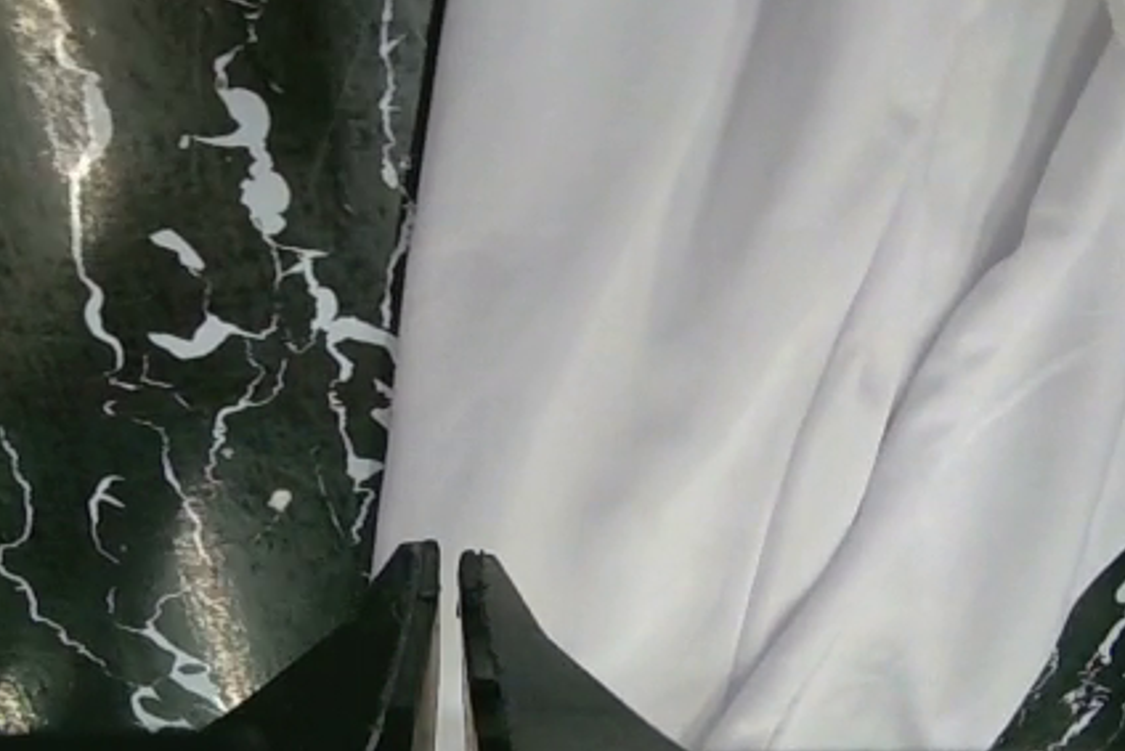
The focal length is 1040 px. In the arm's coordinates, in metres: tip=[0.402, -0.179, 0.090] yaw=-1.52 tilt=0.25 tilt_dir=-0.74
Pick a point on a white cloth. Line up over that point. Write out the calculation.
White cloth: at (860, 264)
Going straight down, the gripper lands at: (390, 284)
Offset right in the image ≈ 0.097 m
Offset up in the image ≈ 0.001 m
Image right, in the arm's axes = (cos(yaw), sin(yaw)) = (cos(-1.52), sin(-1.52)) = (0.051, -0.999)
Image up, in the arm's axes = (-sin(yaw), cos(yaw)) = (0.999, 0.051)
Move = offset right × image right + offset up × image up = 0.097 × (0.051, -0.999) + 0.001 × (0.999, 0.051) = (0.006, -0.097) m
Goal = tip + move = (0.402, -0.179) + (0.006, -0.097) = (0.408, -0.276) m
Length of the move = √(0.006² + (-0.097)²) = 0.097 m
Lined up already (within 0.02 m)? 0.097 ≥ 0.02, so no
